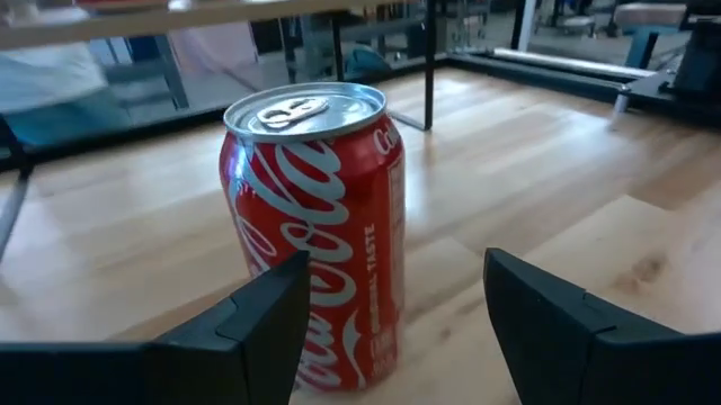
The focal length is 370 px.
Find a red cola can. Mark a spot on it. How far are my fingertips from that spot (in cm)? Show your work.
Where the fingertips would meet: at (396, 269), depth ≈ 11.0 cm
Red cola can: at (313, 174), depth ≈ 10.6 cm
Ahead = object depth - fingertip depth = 10.6 - 11.0 = -0.4 cm
Right of the fingertips ≈ -2.4 cm
Down from the fingertips ≈ -2.8 cm
Straight-line distance = √(ahead² + right² + down²) = √((-0.4)² + (-2.4)² + (-2.8)²) = 3.7 cm
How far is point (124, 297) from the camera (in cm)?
22.5
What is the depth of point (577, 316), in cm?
6.6
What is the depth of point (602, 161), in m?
0.333
